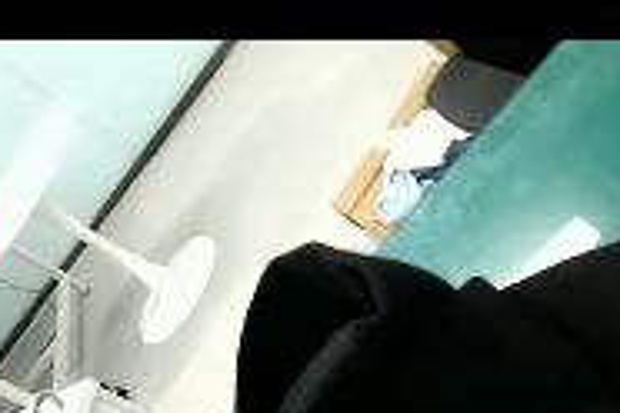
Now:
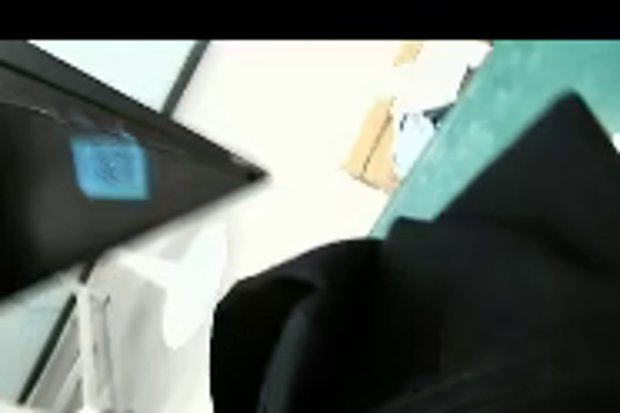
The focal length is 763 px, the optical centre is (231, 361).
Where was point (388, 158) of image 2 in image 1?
[375, 204]
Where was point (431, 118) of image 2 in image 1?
[417, 176]
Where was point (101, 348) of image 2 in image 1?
[76, 334]
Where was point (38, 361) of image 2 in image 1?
[8, 338]
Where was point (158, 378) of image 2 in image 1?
[129, 369]
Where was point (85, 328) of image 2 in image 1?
[64, 311]
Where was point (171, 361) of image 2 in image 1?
[145, 355]
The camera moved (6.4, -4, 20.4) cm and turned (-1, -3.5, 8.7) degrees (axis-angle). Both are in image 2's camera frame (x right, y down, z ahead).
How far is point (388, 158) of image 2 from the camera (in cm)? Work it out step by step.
Match in image 1: (375, 204)
Lens distortion: small
With the camera's turn undone = (375, 204) rotated by (1, 3.5, -8.7) degrees = (397, 164)
Shift in x = 397 - 388 = 9 px, too small to triangulate
Depth by eye ~ 170.2 cm
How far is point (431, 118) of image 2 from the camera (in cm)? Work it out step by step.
Match in image 1: (417, 176)
Lens distortion: small
With the camera's turn undone = (417, 176) rotated by (1, 3.5, -8.7) degrees = (436, 129)
Shift in y = 129 - 118 = 11 px
Pixels from centre = 129 - 361 = -232 px
Depth = (focal length * move down - pixels from centre * move ahead) / shift = (763 * (-4) - (-232) * 20.4) / 11 = (-3052 - (-4732.8)) / 11 = 1680.8 / 11 = 152.8 cm
